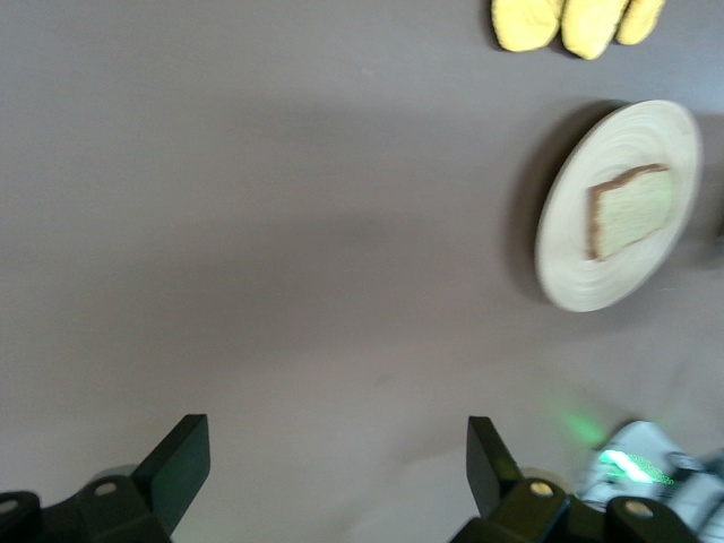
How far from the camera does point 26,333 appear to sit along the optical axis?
1.263 feet

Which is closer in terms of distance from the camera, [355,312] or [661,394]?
[355,312]

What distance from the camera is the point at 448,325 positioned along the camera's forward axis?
60.7 centimetres

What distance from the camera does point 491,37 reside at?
0.468m

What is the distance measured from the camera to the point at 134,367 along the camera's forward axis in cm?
43.9

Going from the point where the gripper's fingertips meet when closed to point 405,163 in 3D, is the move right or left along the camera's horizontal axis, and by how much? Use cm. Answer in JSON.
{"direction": "right", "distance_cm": 5.4}

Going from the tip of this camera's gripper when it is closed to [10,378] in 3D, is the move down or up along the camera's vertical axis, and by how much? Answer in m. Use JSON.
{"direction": "down", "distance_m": 0.030}

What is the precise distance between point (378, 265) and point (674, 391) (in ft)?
2.938

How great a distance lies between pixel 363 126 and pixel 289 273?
17.2 cm

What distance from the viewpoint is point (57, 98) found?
0.332 metres

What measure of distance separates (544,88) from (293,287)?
381mm

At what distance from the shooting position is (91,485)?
0.346 feet

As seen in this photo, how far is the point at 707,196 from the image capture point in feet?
2.473

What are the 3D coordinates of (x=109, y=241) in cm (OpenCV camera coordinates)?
(-22.7, -3.1, 38.5)

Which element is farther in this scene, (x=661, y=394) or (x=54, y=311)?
(x=661, y=394)

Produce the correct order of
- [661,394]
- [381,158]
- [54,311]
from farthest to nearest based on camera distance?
1. [661,394]
2. [381,158]
3. [54,311]

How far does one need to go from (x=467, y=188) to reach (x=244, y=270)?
0.915 ft

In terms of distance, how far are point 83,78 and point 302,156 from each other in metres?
0.186

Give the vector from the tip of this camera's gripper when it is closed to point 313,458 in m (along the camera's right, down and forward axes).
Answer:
(-0.060, 0.186, 0.431)

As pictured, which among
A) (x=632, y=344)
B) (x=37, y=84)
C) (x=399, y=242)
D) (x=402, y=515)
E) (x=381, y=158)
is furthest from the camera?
(x=632, y=344)

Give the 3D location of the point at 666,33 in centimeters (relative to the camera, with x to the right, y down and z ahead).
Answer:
(39.4, -31.8, 57.0)

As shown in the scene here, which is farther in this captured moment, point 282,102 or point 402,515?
point 402,515

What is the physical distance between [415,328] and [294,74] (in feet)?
1.116

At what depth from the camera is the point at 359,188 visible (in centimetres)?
46.9

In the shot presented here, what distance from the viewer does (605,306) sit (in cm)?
70.5

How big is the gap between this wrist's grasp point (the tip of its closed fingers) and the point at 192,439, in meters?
0.053

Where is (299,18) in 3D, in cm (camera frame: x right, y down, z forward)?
(-5.8, -22.6, 38.2)
